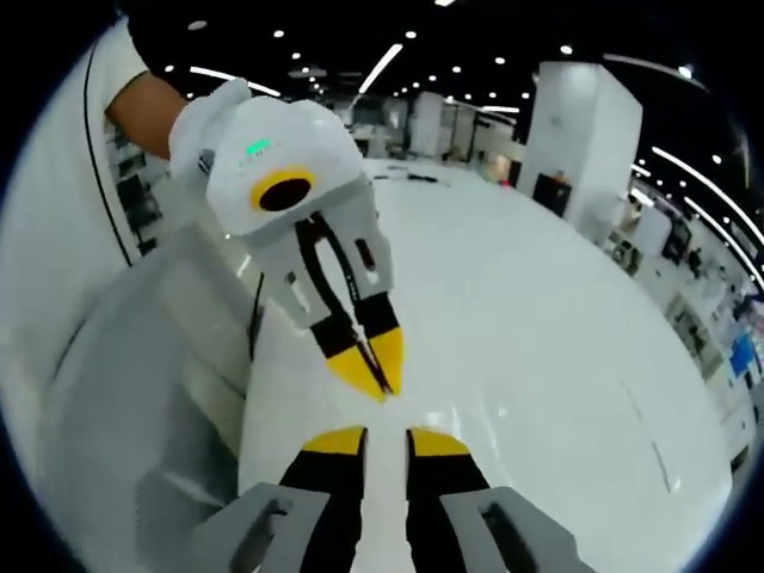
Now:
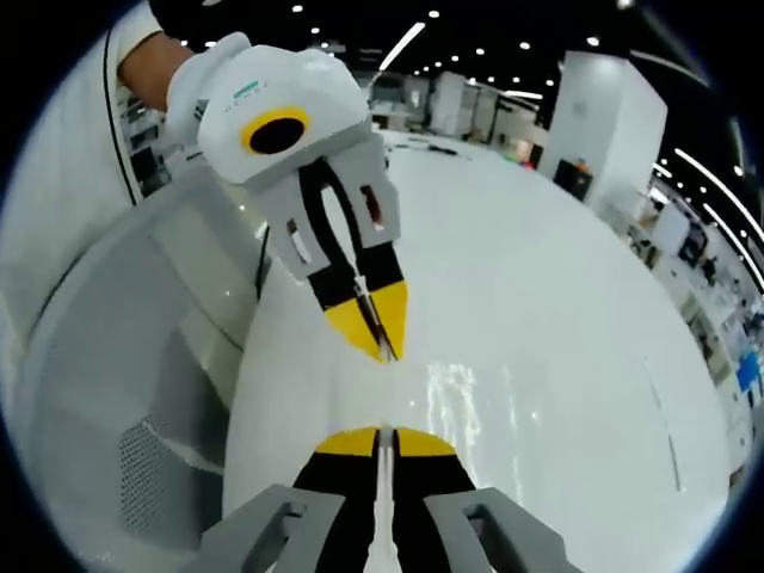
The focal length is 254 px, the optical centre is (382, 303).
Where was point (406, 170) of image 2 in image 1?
[390, 202]
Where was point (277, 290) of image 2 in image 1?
[275, 334]
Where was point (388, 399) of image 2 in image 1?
[383, 436]
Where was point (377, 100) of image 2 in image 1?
[358, 124]
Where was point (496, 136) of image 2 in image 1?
[475, 153]
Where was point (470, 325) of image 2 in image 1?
[455, 361]
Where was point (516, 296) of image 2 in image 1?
[498, 327]
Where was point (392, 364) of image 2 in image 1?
[384, 404]
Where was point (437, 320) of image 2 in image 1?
[423, 359]
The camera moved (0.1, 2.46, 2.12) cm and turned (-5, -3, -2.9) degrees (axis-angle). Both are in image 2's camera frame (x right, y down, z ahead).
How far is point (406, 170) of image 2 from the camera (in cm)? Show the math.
In image 1: (390, 202)
Lens distortion: too large to triangulate
Estimated depth ≈ 65.4 cm
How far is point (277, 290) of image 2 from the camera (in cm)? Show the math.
In image 1: (275, 334)
Lens distortion: too large to triangulate
Estimated depth ≈ 27.9 cm
